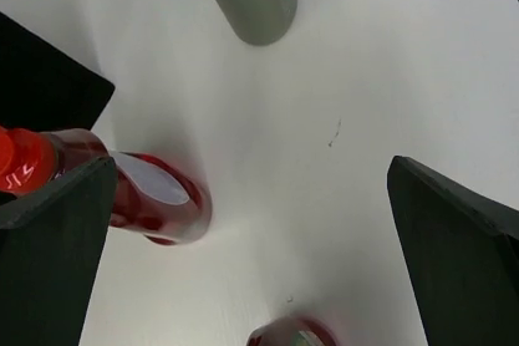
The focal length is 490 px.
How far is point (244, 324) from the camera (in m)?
0.36
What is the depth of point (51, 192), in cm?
11.2
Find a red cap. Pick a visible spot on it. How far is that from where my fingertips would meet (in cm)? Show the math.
Where the fingertips would meet: at (249, 169), depth ≈ 14.9 cm
Red cap: at (16, 159), depth ≈ 21.7 cm
Forward = object depth - fingertip depth = 21.7 - 14.9 = 6.8 cm
Right of the fingertips ≈ -10.5 cm
Down from the fingertips ≈ 0.5 cm
Straight-line distance = sqrt(forward^2 + right^2 + down^2) = sqrt(6.8^2 + (-10.5)^2 + 0.5^2) = 12.5 cm
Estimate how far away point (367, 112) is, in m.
0.39
